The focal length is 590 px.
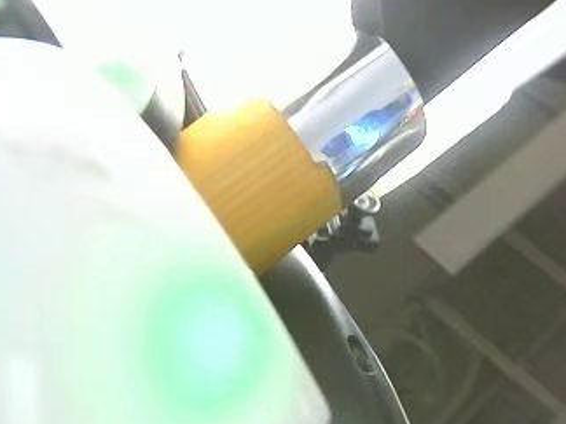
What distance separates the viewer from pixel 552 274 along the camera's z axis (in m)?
2.358

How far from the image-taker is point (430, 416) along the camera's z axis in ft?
7.126

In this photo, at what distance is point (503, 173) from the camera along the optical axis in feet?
7.162

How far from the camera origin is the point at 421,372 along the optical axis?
2.247 m

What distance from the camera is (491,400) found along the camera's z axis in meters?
2.155

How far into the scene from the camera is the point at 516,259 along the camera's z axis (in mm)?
2405

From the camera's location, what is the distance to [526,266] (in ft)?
7.820

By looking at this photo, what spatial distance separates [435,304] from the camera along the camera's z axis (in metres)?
2.297

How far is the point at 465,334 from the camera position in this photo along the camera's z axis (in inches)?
89.31
